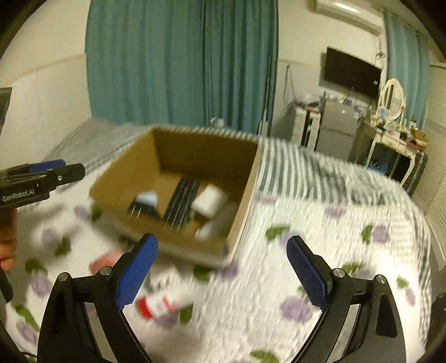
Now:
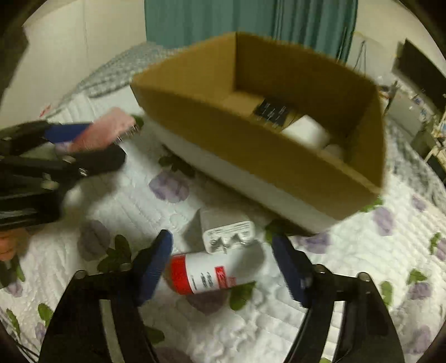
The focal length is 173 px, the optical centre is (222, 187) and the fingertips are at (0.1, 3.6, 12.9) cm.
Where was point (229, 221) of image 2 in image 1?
[163, 272]
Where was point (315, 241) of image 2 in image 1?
[228, 271]
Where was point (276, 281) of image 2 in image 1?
[205, 302]
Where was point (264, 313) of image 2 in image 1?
[202, 323]
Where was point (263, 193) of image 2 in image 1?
[179, 251]
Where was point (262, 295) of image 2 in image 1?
[198, 312]
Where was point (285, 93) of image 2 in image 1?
[196, 167]
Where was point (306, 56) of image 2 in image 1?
[203, 138]
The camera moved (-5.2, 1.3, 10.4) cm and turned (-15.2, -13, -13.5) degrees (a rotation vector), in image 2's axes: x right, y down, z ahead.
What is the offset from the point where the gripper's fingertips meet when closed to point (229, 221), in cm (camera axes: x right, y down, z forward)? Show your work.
Same point in image 1: (163, 272)
Lens distortion: too large to triangulate
Depth by eye ≈ 12.8 cm
Right of the camera = (x − centre x) × depth / focal length = (229 − 222) × 12.8 / 173 = 0.5 cm
Down from the camera = (y − centre y) × depth / focal length = (221 − 187) × 12.8 / 173 = 2.5 cm
Offset = (right, down, depth) − fingertips = (0.5, 2.5, 12.8) − (0.1, 3.6, 12.9) = (0.4, -1.1, -0.1) cm
Between the fingers? maybe
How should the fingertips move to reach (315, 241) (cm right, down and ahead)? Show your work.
Same point in image 1: (228, 271)
Lens distortion: too large to triangulate
Depth by eye ≈ 14.4 cm
Right of the camera ≈ 8.9 cm
Down from the camera ≈ 5.2 cm
Offset = (right, down, depth) − fingertips = (8.9, 5.2, 14.4) − (0.1, 3.6, 12.9) = (8.8, 1.6, 1.5) cm
Between the fingers? no
